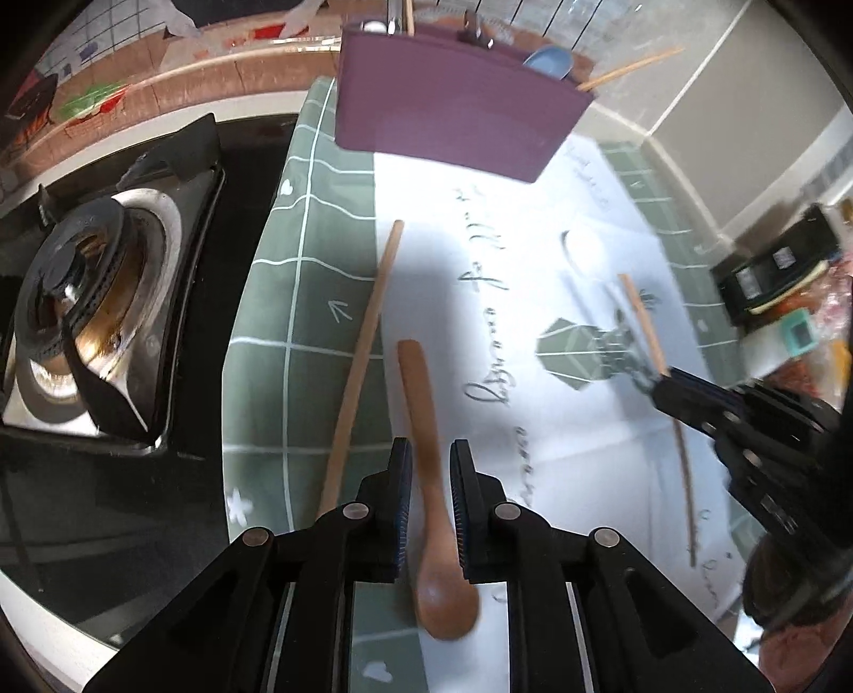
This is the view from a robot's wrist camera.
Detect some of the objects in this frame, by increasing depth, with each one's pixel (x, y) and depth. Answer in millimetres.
- wooden spoon: [447, 605], 118 mm
- wooden chopstick: [338, 452], 135 mm
- purple utensil box: [430, 94], 171 mm

